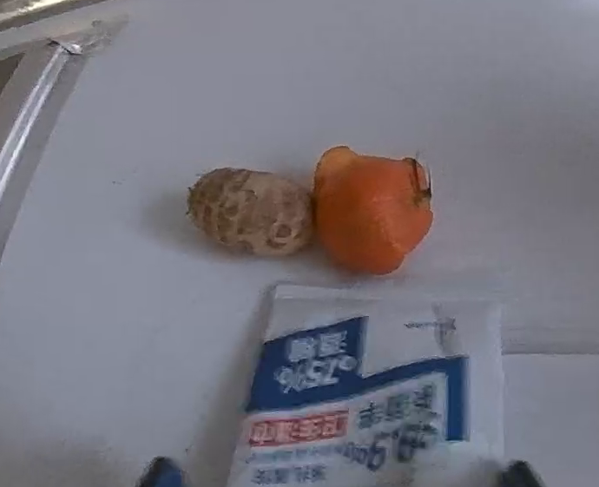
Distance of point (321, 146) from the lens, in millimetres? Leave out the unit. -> 212
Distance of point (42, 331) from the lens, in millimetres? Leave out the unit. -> 172
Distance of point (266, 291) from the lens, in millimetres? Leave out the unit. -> 172
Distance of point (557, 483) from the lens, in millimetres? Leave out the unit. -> 123
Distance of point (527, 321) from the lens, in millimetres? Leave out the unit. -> 156
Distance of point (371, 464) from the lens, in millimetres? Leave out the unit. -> 116
